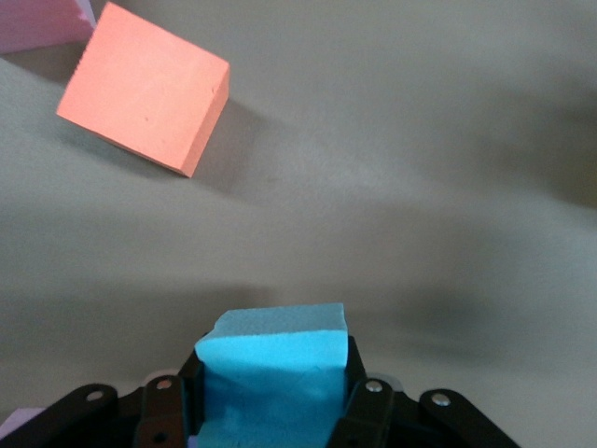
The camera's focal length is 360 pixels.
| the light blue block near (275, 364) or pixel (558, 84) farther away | pixel (558, 84) |
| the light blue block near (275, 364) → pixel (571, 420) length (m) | 0.343 |
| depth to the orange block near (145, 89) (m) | 0.174 |
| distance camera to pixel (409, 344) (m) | 0.280 |
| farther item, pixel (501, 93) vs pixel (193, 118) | pixel (501, 93) |
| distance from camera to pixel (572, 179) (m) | 0.303 |
